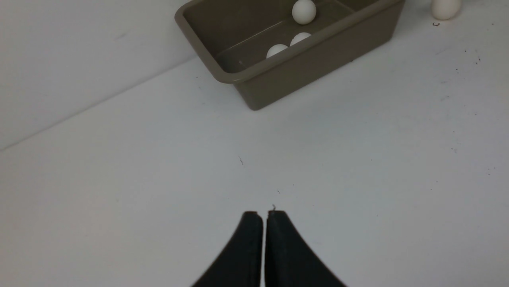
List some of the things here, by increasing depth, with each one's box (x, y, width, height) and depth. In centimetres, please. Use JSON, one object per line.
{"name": "white rounded object", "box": [266, 44, 22, 14], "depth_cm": 52.4}
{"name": "brown plastic bin", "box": [175, 0, 229, 110], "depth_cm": 60.7}

